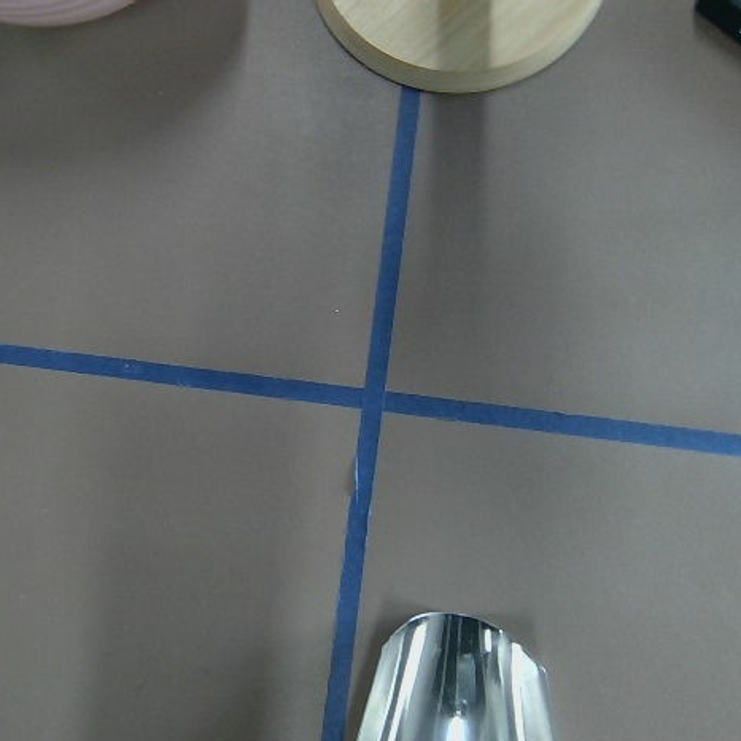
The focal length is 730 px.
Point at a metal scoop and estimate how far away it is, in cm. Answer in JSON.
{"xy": [457, 692], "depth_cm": 32.0}
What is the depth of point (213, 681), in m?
0.35
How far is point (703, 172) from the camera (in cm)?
34.8
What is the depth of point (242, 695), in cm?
34.5
